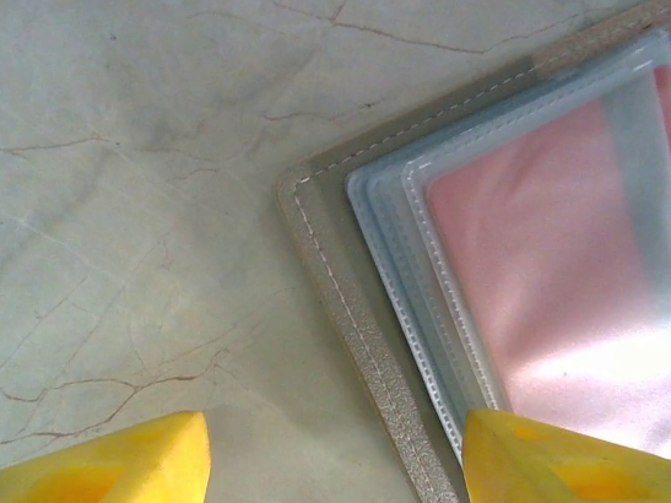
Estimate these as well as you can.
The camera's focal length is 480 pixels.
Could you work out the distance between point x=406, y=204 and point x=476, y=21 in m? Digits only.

0.038

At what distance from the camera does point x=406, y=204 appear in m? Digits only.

0.095

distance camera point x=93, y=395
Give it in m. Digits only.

0.097

